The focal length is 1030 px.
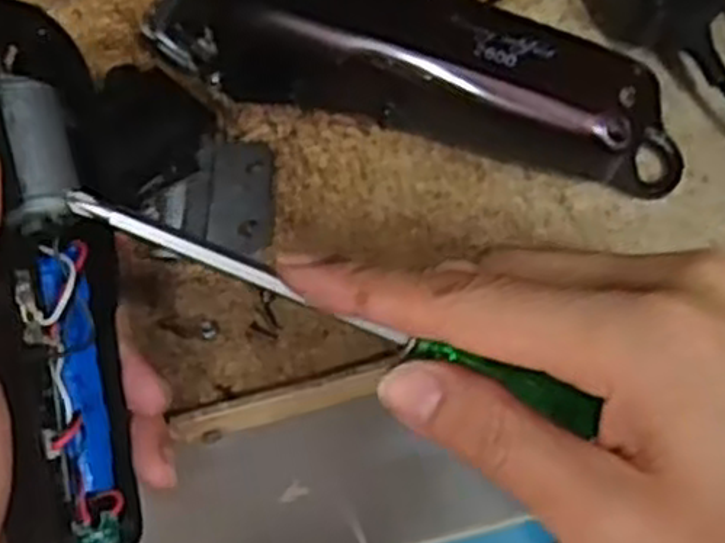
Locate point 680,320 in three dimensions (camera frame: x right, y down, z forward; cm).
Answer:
(6.9, 1.1, 23.6)

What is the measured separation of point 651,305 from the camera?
0.237m

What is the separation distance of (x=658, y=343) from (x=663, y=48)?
16.8cm

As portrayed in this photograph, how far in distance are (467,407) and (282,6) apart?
153mm

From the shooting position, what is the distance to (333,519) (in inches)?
23.17

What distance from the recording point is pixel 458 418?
26.8 centimetres

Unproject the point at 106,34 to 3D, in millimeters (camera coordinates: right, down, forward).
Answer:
(-96, -88, 387)

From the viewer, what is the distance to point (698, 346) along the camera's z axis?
0.771 ft

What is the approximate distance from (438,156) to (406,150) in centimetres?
1.1

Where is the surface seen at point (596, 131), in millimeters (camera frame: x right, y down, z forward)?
(70, -42, 332)

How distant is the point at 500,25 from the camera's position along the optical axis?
0.335 meters

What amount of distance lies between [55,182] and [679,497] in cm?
17.4

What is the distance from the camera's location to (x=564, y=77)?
1.089 ft

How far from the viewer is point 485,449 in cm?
26.3

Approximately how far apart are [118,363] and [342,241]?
9.4 cm

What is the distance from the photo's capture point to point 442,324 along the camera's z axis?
25.5cm

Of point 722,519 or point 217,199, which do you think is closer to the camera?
point 722,519

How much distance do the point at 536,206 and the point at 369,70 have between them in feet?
0.233

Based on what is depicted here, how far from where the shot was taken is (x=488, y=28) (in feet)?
1.093

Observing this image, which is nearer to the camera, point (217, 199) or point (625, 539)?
point (625, 539)
